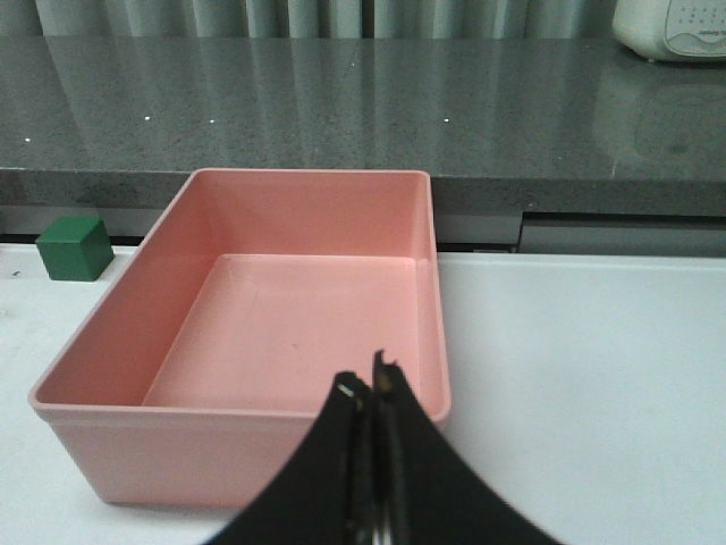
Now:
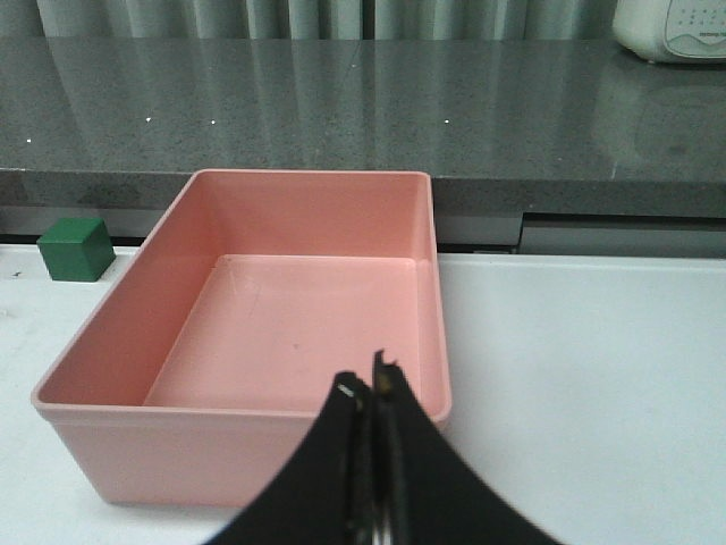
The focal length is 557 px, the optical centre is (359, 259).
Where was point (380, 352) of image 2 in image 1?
[380, 352]
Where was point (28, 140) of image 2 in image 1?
[27, 139]
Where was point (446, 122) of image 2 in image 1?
[445, 120]
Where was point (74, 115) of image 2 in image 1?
[72, 114]
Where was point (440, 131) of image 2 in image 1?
[440, 130]
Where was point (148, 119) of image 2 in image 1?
[146, 118]
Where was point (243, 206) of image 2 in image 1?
[242, 205]
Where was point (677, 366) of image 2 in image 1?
[678, 365]
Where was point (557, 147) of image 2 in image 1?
[557, 145]
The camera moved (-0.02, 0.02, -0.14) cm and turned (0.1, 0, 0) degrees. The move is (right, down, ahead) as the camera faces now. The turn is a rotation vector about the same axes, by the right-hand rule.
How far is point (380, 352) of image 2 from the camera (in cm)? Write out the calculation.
In image 1: (380, 352)
Lens distortion: small
Without the rotation = (380, 352) rotated by (-0.1, 0, 0) degrees = (380, 353)
Disparity in y = 353 - 352 = 1 px, too small to triangulate
Estimated depth: about 47.7 cm
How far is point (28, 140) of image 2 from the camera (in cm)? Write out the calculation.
In image 1: (27, 139)
Lens distortion: small
Without the rotation = (27, 139) rotated by (-0.1, 0, 0) degrees = (27, 140)
Disparity in x = 27 - 28 = -1 px, too small to triangulate
Estimated depth: about 67.6 cm
